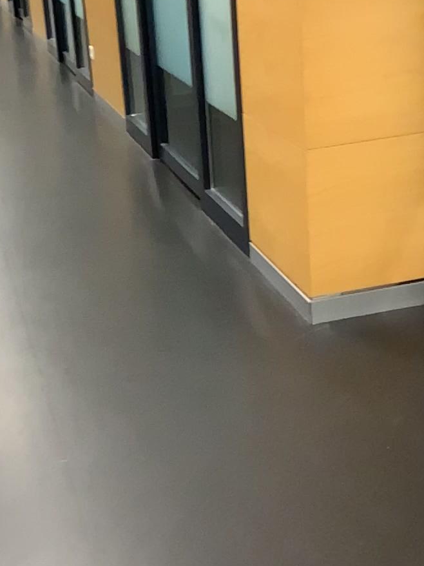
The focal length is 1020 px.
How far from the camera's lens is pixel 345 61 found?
10.2ft

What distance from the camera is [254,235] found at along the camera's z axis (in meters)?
3.66

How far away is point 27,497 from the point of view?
257 cm

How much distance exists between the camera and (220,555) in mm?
2341

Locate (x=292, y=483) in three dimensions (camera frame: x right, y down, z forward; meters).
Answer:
(0.19, 0.48, 2.59)

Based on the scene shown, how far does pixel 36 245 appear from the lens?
4.17 meters

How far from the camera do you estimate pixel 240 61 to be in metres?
3.24

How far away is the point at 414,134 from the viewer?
3.29 metres

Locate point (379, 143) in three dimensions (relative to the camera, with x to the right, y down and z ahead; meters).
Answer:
(0.53, -0.44, 3.26)

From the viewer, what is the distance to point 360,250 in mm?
3377

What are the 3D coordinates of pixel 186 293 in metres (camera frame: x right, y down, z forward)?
(-0.09, 0.04, 3.69)

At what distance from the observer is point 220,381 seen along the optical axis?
10.1 feet
